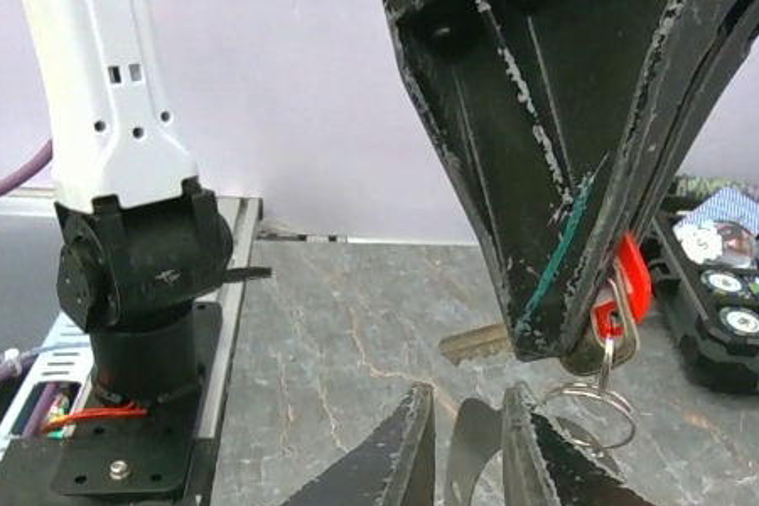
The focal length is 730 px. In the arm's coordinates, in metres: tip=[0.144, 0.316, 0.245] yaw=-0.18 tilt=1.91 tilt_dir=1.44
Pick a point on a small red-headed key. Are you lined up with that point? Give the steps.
Small red-headed key: at (628, 285)
Where the gripper would land if lowered straight down: (462, 425)
Error right in the image ≈ 0.031 m
Error up in the image ≈ 0.014 m
Image right, in the arm's axes = (cos(yaw), sin(yaw)) = (cos(-0.18), sin(-0.18)) = (0.984, -0.179)
Image up, in the arm's axes = (-sin(yaw), cos(yaw)) = (0.179, 0.984)
Move = error right · image right + error up · image up = 0.031 · (0.984, -0.179) + 0.014 · (0.179, 0.984) = (0.033, 0.008) m
Goal = tip + move = (0.144, 0.316) + (0.033, 0.008) = (0.177, 0.324) m
Distance to move = √(0.033² + 0.008²) = 0.034 m
Lined up (within 0.02 m)? 0.034 ≥ 0.02, so no
